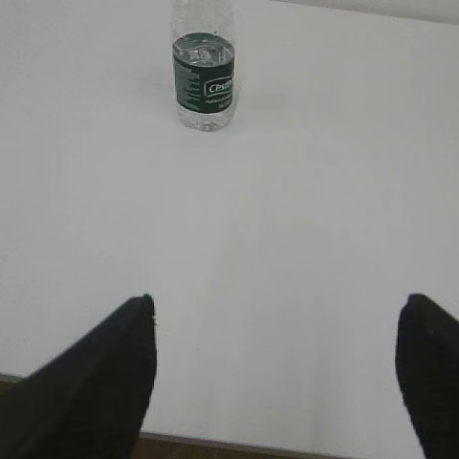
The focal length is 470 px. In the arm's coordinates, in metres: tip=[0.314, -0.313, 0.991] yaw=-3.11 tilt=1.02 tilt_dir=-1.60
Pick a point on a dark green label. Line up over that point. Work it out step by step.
Dark green label: pixel (205, 88)
Spot straight below the gripper: (234, 445)
Offset right in the picture ≈ -0.039 m
Offset up in the picture ≈ 0.304 m
Picture right, in the arm's axes = (cos(yaw), sin(yaw)) = (cos(-3.11), sin(-3.11)) = (-1.000, -0.032)
Picture up, in the arm's axes = (-sin(yaw), cos(yaw)) = (0.032, -1.000)
Move = offset right × picture right + offset up × picture up = -0.039 × (-1.000, -0.032) + 0.304 × (0.032, -1.000) = (0.049, -0.303) m
New position = tip + move = (0.314, -0.313) + (0.049, -0.303) = (0.363, -0.616) m
Distance to move = √(0.049² + (-0.303)²) = 0.307 m
Already lined up (within 0.02 m)? 0.307 ≥ 0.02, so no
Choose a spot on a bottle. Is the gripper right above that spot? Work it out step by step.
Bottle: pixel (203, 23)
Spot straight below the gripper: (234, 445)
Offset right in the picture ≈ -0.042 m
Offset up in the picture ≈ 0.324 m
Picture right, in the arm's axes = (cos(yaw), sin(yaw)) = (cos(-3.11), sin(-3.11)) = (-1.000, -0.032)
Picture up, in the arm's axes = (-sin(yaw), cos(yaw)) = (0.032, -1.000)
Move = offset right × picture right + offset up × picture up = -0.042 × (-1.000, -0.032) + 0.324 × (0.032, -1.000) = (0.052, -0.323) m
New position = tip + move = (0.314, -0.313) + (0.052, -0.323) = (0.366, -0.636) m
Distance to move = √(0.052² + (-0.323)²) = 0.327 m
Lined up (within 0.02 m)? 0.327 ≥ 0.02, so no
